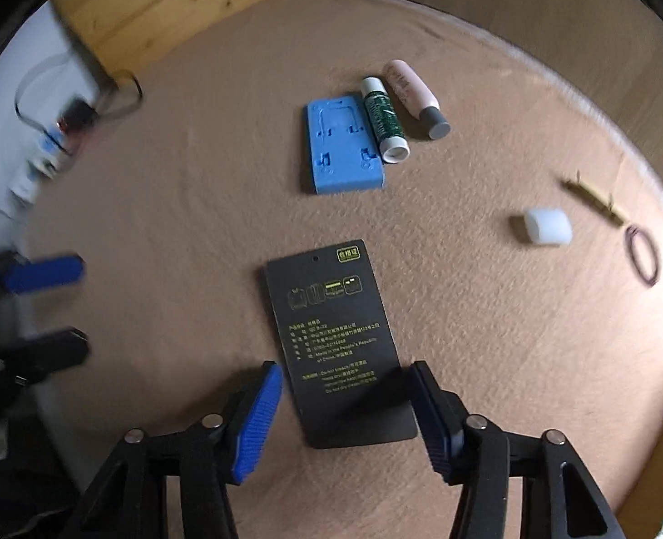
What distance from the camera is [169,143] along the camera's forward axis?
17.2 centimetres

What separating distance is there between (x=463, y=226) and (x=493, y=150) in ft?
0.217

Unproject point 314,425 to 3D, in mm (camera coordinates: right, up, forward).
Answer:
(-8, -69, 111)

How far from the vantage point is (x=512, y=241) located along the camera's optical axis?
12.8 centimetres

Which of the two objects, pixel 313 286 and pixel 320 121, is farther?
pixel 320 121

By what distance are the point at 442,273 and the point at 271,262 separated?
0.082 m

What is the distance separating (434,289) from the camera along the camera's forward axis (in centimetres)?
12.5

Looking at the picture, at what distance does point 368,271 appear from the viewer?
0.419 ft

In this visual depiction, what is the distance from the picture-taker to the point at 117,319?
0.136m

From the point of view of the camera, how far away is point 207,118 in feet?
0.571

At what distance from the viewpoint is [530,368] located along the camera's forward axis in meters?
0.109

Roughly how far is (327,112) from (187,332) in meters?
0.150

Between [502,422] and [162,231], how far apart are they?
0.708 feet

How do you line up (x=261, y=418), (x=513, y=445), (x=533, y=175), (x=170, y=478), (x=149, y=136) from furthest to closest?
(x=149, y=136), (x=533, y=175), (x=170, y=478), (x=261, y=418), (x=513, y=445)

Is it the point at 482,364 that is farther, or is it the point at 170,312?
the point at 170,312

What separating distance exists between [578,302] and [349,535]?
180mm

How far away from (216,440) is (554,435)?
102 mm

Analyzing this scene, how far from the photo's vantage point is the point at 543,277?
4.77 inches

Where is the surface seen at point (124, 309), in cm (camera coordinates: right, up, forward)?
(-12.9, -2.1, 13.8)

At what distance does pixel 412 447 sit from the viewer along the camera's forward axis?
0.105 meters

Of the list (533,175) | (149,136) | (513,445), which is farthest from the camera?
(149,136)

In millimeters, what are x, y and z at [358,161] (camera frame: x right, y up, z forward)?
(14, 57, 140)

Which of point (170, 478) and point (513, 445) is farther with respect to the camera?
point (170, 478)
